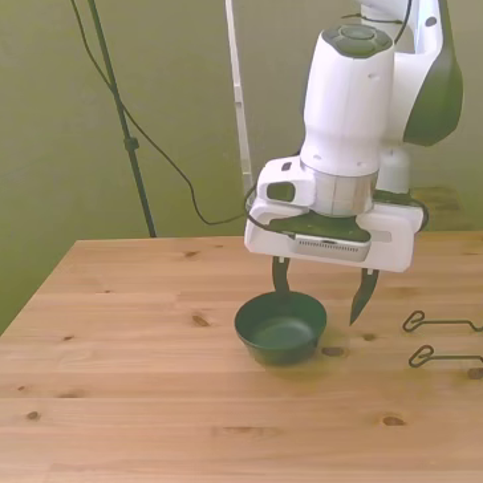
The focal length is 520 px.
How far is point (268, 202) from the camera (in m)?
0.58
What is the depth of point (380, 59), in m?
0.48
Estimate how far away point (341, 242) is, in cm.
60.4
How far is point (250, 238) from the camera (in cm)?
61.2
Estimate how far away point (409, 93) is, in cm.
56.2
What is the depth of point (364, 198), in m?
0.56
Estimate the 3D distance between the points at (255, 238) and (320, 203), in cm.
10.0
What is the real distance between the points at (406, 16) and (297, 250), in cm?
33.9
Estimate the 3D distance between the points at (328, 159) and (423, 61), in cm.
16.2
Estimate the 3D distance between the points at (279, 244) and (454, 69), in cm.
27.2
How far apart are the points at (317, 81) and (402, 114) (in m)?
0.12
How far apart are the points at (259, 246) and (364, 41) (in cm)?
25.2
